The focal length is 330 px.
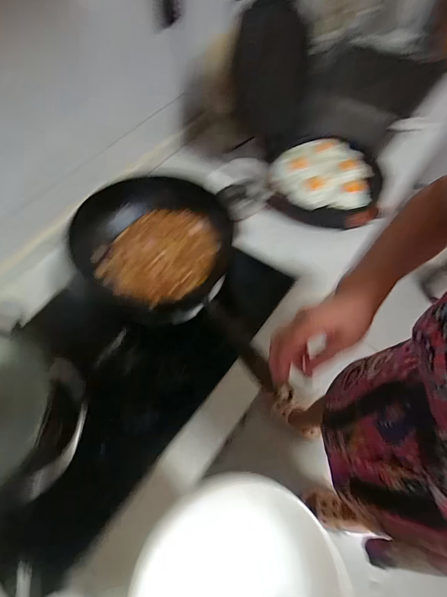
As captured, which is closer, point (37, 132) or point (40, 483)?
point (40, 483)

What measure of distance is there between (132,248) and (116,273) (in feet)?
0.222

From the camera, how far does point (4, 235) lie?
2.548 feet

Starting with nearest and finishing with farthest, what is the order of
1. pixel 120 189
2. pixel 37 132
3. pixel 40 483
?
pixel 40 483
pixel 120 189
pixel 37 132

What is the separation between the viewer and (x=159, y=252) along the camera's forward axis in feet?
2.237

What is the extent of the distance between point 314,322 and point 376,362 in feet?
1.252

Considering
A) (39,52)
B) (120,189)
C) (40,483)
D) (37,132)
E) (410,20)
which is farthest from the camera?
(410,20)

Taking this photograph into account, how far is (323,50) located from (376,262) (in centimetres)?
135.5

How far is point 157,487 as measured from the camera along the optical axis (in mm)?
553

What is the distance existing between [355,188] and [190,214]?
411 mm

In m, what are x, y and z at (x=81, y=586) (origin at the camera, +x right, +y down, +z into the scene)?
(-0.203, 0.411, 0.473)

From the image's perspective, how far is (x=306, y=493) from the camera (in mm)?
1170

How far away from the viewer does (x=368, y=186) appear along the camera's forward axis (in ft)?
2.642

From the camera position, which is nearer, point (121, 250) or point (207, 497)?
point (207, 497)

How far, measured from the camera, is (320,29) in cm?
130.9

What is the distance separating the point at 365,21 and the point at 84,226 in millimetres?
1302

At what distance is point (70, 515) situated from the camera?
0.540 metres

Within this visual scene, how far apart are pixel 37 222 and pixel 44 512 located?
631 millimetres

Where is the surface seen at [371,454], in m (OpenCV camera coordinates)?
(0.217, 0.229, 0.485)

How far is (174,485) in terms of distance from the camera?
0.557 meters

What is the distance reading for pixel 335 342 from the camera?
329 mm

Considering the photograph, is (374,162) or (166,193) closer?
(166,193)

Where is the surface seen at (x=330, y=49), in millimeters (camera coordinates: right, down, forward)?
(426, -992, 1318)
